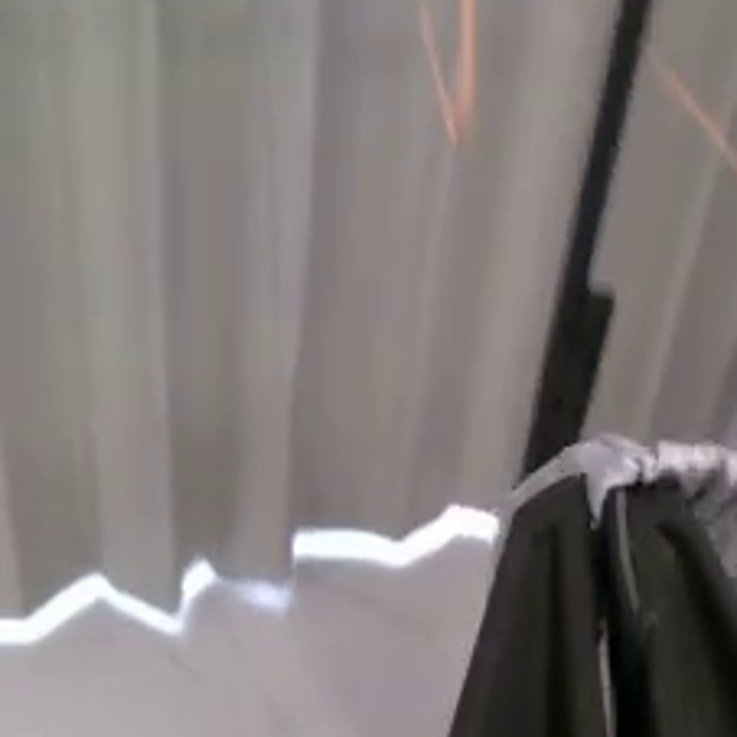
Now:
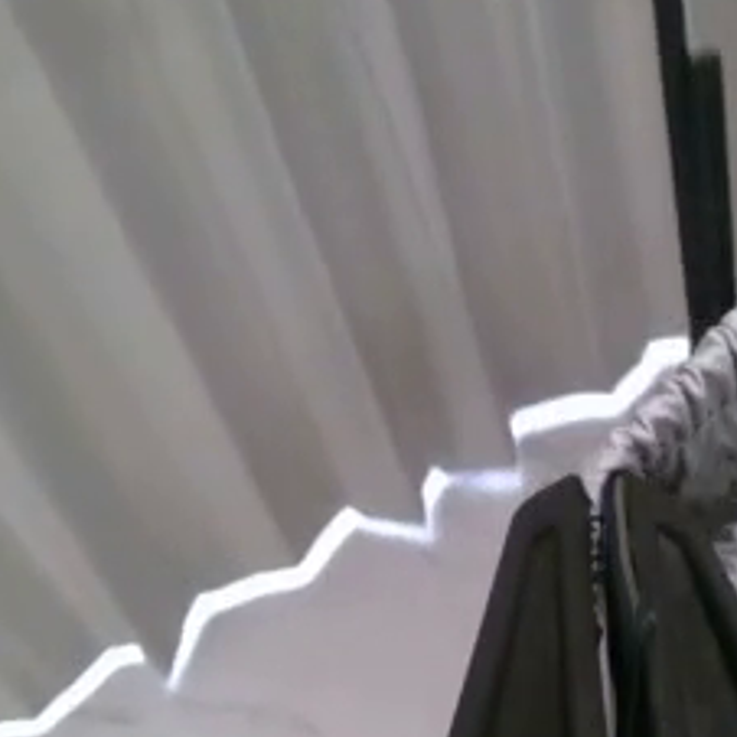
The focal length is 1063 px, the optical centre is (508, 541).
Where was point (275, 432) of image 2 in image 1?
[50, 479]
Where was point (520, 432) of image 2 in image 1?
[300, 552]
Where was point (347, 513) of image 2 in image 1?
[96, 580]
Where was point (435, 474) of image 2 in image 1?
[202, 569]
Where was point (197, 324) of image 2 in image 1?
[6, 344]
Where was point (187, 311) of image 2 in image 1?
[1, 328]
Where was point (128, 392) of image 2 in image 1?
out of view
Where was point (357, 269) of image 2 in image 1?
[195, 348]
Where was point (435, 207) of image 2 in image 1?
[293, 317]
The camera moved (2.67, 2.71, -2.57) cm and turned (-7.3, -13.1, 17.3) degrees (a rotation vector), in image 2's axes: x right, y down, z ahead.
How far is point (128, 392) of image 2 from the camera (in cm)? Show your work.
Same point in image 1: out of view, so can't triangulate
Estimated depth ≈ 131.3 cm
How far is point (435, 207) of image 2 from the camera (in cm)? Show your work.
Same point in image 1: (293, 317)
Lens distortion: small
Without the rotation = (293, 317) rotated by (7.3, 13.1, -17.3) degrees = (455, 220)
Disparity in x = 455 - 435 = 20 px
Pixels from centre = 455 - 508 = -53 px
Depth = (focal length · move right - pixels from centre · move ahead) / disparity = (1063 · 2.67 - (-53) · (-2.57)) / 20 = (2838.21 - 136.21) / 20 = 2702 / 20 = 135.1 cm
